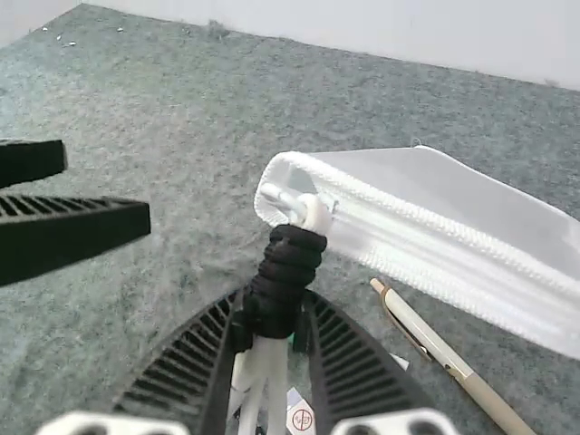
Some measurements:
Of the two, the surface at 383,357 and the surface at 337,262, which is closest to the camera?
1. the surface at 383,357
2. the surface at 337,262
1
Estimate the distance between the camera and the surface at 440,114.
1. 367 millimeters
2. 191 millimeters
1
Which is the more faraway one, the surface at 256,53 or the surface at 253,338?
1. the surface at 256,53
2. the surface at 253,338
1
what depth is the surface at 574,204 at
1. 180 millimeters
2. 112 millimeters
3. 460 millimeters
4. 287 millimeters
4
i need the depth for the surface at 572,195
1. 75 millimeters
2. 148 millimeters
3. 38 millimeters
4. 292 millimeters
4
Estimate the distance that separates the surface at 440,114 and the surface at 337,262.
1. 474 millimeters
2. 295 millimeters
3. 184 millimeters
3
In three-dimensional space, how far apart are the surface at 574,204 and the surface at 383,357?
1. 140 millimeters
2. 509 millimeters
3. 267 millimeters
3
